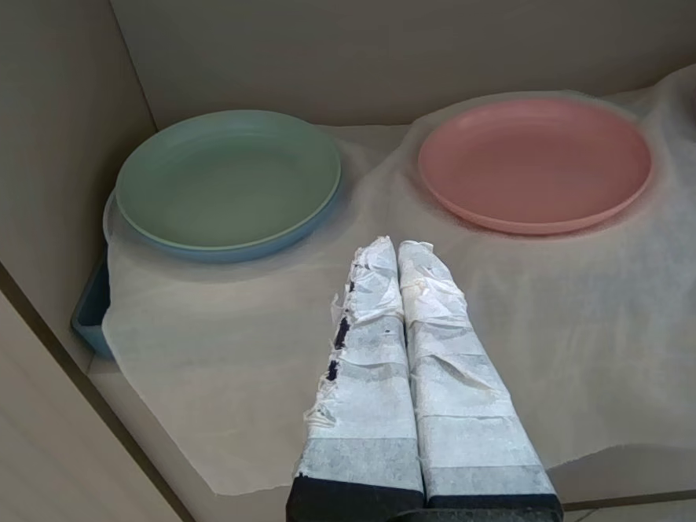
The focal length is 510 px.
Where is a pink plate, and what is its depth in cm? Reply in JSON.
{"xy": [536, 163], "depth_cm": 47.5}
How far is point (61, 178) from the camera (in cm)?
40.6
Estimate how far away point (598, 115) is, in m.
0.49
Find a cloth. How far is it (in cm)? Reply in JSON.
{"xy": [664, 329], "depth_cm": 41.5}
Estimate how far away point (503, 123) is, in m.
0.53
